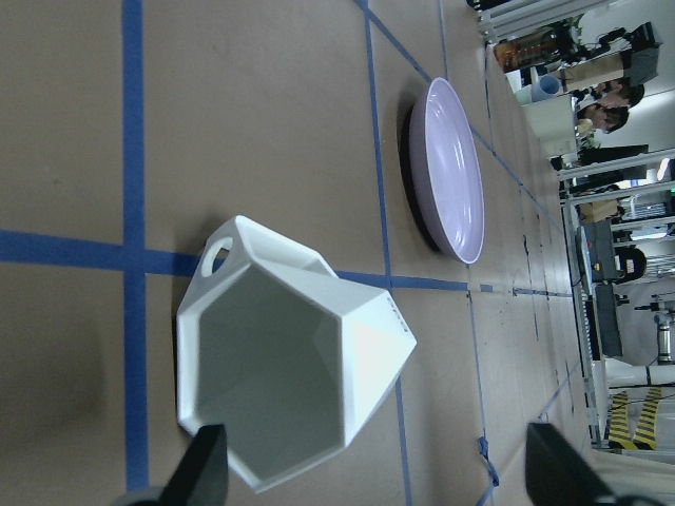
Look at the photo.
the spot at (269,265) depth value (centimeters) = 19.2
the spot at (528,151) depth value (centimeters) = 126.5
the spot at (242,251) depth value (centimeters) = 19.8
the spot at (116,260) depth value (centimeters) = 18.3
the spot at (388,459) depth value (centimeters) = 35.6
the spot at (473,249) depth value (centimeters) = 56.4
